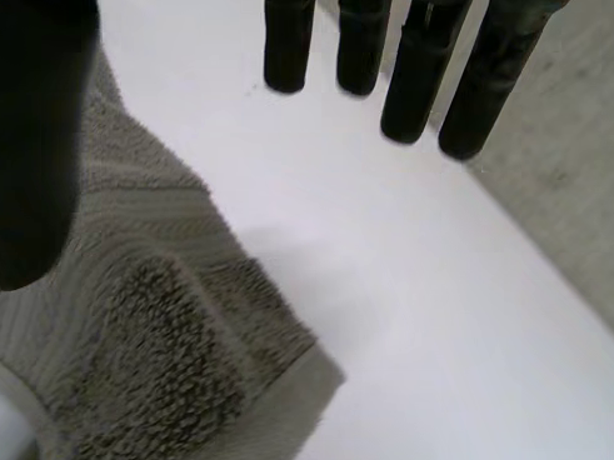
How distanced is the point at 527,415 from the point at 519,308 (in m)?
0.128

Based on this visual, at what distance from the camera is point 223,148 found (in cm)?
39.1

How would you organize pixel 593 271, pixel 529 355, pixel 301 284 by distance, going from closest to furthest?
pixel 301 284 → pixel 529 355 → pixel 593 271

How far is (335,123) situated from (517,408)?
306 millimetres

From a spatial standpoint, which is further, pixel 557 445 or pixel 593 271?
pixel 593 271

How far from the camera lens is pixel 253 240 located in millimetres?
353

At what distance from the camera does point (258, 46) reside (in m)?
0.504

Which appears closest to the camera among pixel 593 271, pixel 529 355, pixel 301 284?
pixel 301 284

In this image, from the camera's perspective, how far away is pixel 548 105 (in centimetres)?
60.9

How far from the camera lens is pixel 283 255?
0.360 m

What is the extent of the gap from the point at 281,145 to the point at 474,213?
0.271 meters

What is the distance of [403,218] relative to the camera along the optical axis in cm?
48.0

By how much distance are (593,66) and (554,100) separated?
51mm

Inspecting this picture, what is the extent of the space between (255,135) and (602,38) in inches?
16.70

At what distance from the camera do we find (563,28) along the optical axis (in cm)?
58.8

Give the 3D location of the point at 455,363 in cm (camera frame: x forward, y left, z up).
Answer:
(39.3, -11.6, -10.4)

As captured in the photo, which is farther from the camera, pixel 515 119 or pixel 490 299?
pixel 515 119

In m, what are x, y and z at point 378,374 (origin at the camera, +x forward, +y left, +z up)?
(0.342, -0.048, -0.099)

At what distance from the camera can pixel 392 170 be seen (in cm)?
52.2

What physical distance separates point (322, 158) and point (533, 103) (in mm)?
322

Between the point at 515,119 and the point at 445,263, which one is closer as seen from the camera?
the point at 445,263

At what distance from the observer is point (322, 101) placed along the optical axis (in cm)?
51.3

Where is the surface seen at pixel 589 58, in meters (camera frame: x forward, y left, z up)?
(0.577, -0.322, 0.196)
